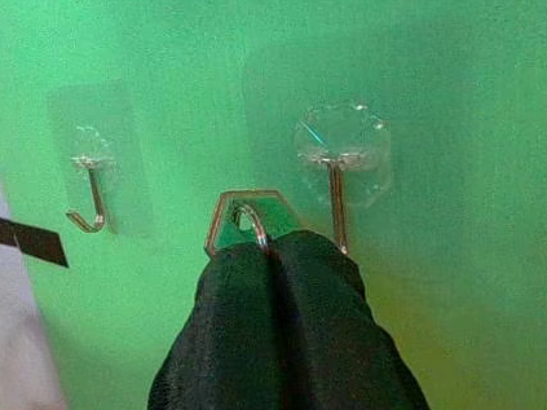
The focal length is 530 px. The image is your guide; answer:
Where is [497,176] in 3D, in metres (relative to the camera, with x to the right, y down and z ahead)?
(0.041, -0.005, 0.100)

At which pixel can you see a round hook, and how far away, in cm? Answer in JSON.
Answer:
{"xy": [335, 181], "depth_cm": 12.3}

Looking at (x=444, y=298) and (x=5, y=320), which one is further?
(x=5, y=320)

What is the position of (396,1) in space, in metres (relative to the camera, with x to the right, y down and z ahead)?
(0.023, -0.038, 0.101)

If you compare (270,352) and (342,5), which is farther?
(342,5)

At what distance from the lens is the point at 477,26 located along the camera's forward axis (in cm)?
9.4

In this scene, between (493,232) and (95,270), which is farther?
(95,270)

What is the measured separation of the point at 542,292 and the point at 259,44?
7.9 centimetres

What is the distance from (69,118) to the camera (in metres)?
0.187

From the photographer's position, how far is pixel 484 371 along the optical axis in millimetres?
115

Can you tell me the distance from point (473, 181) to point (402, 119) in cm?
1.8

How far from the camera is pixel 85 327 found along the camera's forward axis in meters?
0.239

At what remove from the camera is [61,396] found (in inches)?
11.59

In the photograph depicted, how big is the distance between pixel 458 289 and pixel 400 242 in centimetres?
1.5

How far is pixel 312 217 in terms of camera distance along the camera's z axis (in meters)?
0.130

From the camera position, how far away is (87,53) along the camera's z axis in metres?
0.167

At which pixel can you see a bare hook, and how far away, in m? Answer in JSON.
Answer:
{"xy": [96, 202], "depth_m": 0.191}

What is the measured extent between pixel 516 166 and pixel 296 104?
0.158 feet

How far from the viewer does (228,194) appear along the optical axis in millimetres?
118
